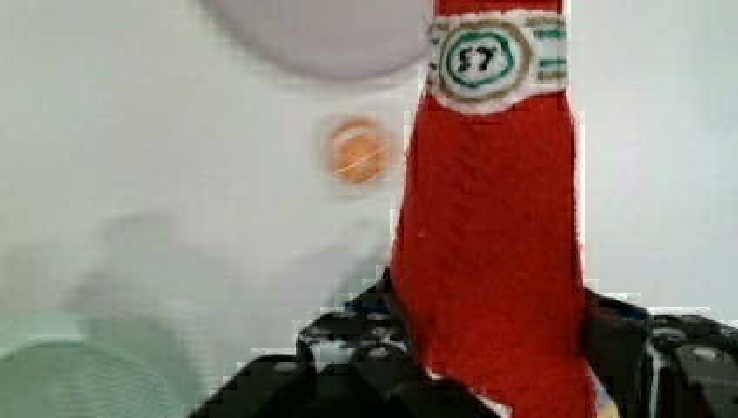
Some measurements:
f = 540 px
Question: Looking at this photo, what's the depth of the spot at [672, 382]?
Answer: 0.109m

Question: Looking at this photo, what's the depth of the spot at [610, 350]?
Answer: 0.137m

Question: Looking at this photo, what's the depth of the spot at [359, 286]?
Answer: 0.427m

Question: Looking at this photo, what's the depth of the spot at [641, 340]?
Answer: 0.123m

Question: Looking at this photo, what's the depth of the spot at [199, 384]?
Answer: 0.419m

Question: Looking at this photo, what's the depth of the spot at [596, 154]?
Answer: 0.439m

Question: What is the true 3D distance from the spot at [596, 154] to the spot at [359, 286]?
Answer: 0.221m

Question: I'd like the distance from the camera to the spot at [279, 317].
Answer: 0.425m

